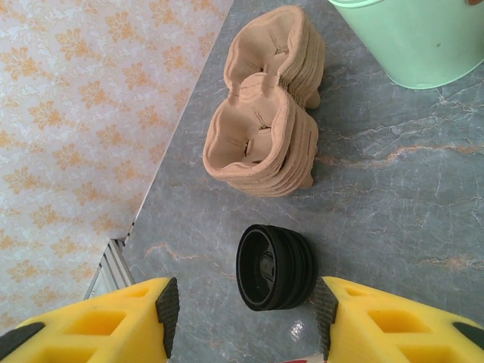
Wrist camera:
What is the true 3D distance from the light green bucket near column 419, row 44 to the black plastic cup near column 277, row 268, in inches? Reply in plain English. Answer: Measured in 3D, the distance from the light green bucket near column 419, row 44 to the black plastic cup near column 277, row 268 is 9.0 inches.
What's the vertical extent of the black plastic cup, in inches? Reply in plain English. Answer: The black plastic cup rises 3.0 inches from the table.
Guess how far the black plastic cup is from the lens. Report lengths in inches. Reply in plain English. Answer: The black plastic cup appears at a camera distance of 11.2 inches.
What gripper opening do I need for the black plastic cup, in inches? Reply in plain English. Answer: The black plastic cup is roughly 3.7 inches across.
